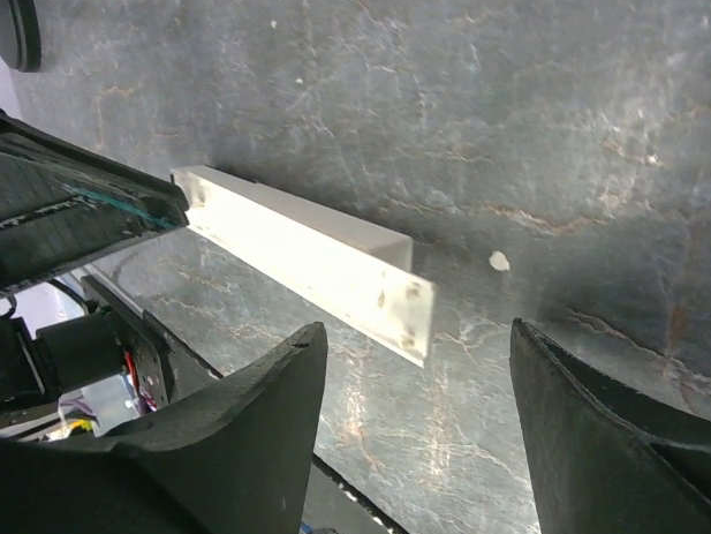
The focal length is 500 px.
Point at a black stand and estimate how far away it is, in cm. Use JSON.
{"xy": [19, 35], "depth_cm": 41.5}
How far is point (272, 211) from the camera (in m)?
0.191
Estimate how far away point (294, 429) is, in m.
0.109
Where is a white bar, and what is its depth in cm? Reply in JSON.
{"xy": [371, 294], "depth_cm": 16.1}
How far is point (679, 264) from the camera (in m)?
0.121
